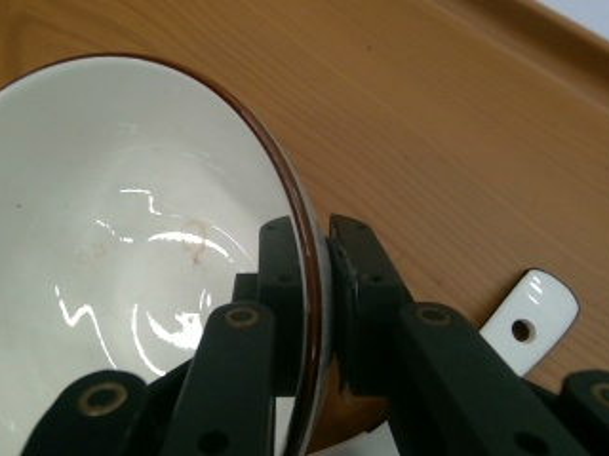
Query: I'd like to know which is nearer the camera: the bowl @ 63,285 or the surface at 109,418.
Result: surface at 109,418
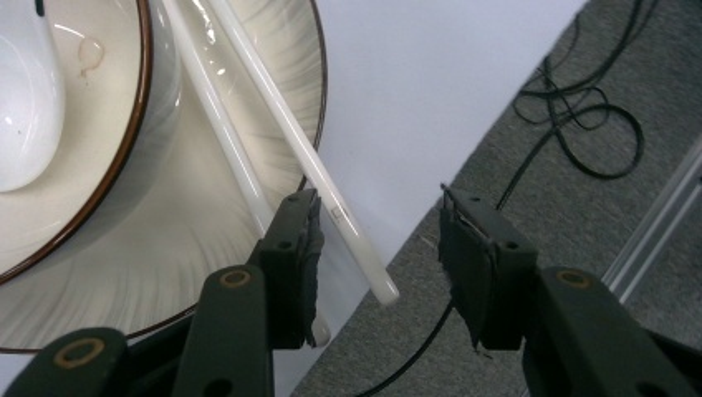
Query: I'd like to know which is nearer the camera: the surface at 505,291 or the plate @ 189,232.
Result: surface at 505,291
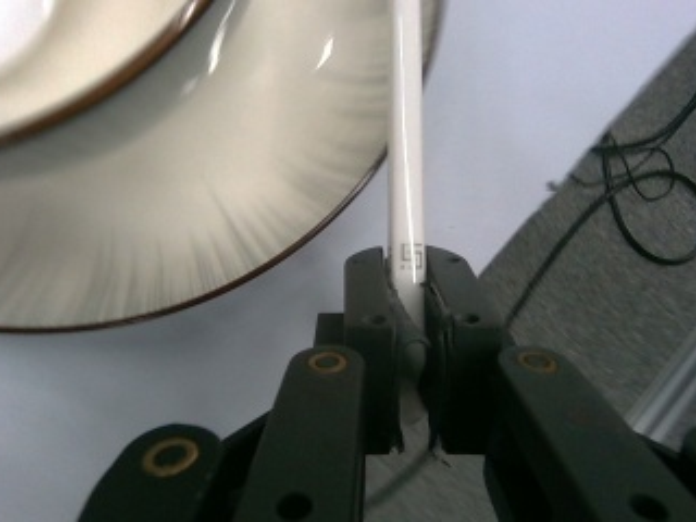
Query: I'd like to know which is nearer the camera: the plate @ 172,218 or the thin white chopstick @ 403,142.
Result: thin white chopstick
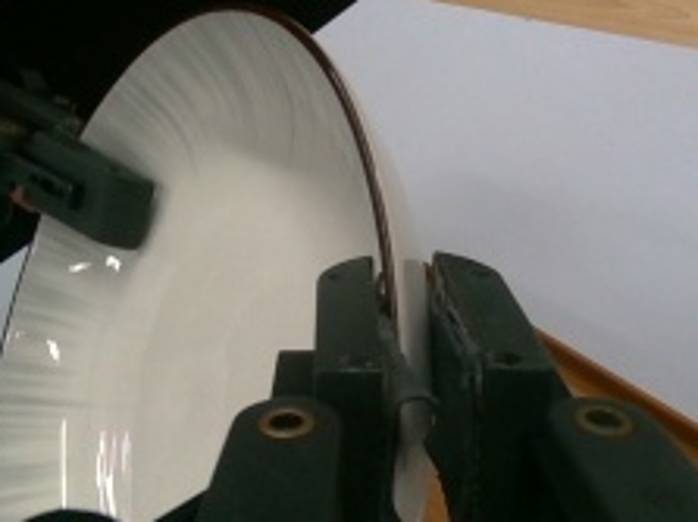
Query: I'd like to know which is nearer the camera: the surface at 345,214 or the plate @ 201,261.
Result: surface at 345,214
